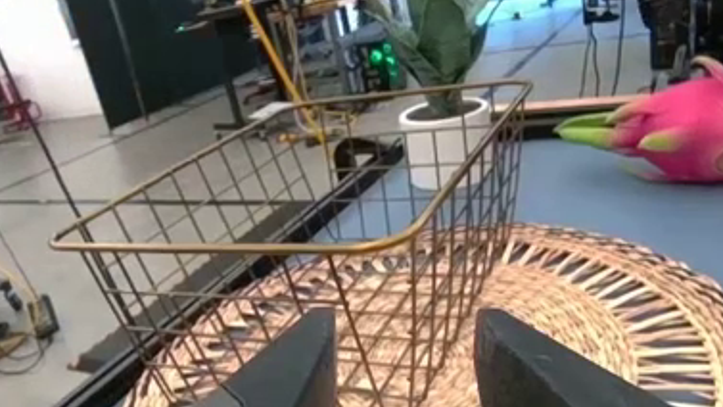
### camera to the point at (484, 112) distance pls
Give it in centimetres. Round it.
66 cm

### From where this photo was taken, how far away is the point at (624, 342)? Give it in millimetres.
364 mm

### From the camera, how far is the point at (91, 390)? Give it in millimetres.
407 mm

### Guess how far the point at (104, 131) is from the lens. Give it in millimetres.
4980 mm

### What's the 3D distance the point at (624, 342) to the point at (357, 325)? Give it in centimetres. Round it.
17 cm

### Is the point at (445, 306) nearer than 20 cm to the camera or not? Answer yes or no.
no

